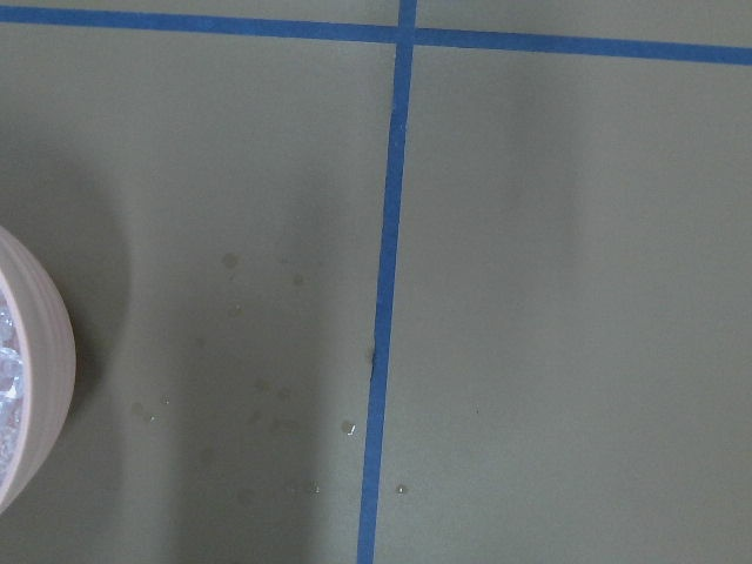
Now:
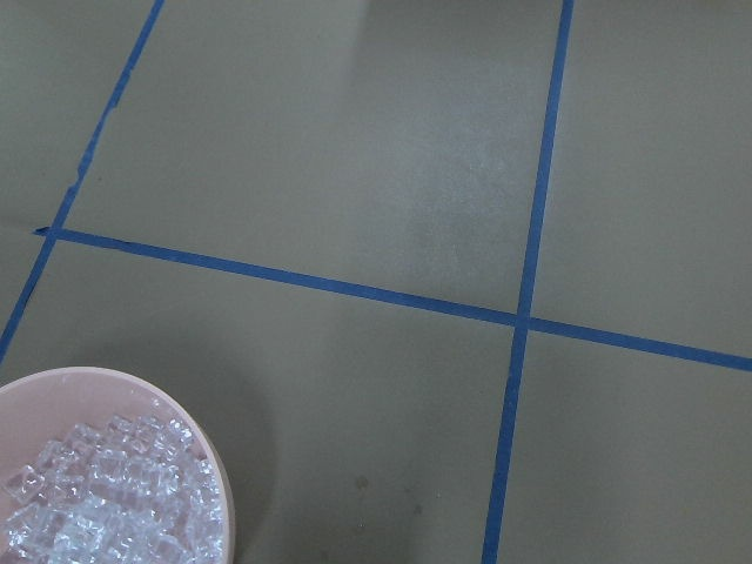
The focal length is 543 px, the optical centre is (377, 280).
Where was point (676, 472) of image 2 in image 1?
[596, 197]
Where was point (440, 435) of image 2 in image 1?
[315, 194]
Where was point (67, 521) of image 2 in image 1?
out of view
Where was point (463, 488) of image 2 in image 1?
[348, 249]
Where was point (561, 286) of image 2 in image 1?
out of view
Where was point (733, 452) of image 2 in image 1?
[665, 165]
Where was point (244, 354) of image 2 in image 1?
[60, 129]
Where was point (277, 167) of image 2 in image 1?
out of view
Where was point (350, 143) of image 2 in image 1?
out of view
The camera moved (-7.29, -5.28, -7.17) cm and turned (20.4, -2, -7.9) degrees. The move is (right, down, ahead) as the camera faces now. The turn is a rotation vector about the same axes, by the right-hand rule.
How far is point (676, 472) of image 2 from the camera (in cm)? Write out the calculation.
Match in image 1: (596, 197)
Lens distortion: small
With the camera's turn undone = (596, 197) rotated by (-20.4, 2, 7.9) degrees = (619, 426)
Shift in x = 619 − 676 = -57 px
Pixels from centre = 619 − 377 = 242 px
Depth = (focal length × move right − pixels from centre × move ahead) ÷ shift = (543 × (-7.29) − 242 × (-7.17)) ÷ (-57) = (-3958.47 − (-1735.14)) ÷ (-57) = -2223.33 ÷ (-57) = 39.0 cm
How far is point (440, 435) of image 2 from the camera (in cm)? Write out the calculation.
Match in image 1: (315, 194)
Lens distortion: small
With the camera's turn undone = (315, 194) rotated by (-20.4, 2, 7.9) degrees = (333, 382)
Shift in x = 333 − 440 = -107 px
Pixels from centre = 333 − 377 = -44 px
Depth = (focal length × move right − pixels from centre × move ahead) ÷ shift = (543 × (-7.29) − (-44) × (-7.17)) ÷ (-107) = (-3958.47 − 315.48) ÷ (-107) = -4273.95 ÷ (-107) = 39.9 cm
